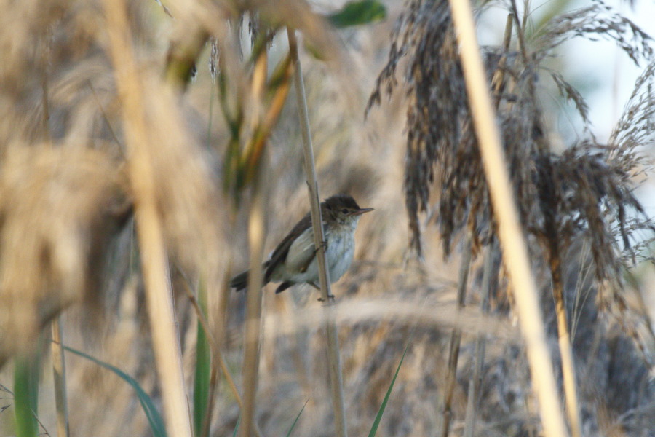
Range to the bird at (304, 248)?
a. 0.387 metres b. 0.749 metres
b.
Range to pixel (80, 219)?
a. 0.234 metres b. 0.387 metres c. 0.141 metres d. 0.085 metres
b.
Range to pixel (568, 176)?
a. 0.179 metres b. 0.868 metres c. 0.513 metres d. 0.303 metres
c.
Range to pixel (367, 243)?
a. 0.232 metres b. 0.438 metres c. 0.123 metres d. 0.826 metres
d.
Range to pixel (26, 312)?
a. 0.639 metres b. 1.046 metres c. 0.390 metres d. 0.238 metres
c.
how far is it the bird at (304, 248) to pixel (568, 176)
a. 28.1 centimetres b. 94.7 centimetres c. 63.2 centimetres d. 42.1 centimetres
a.
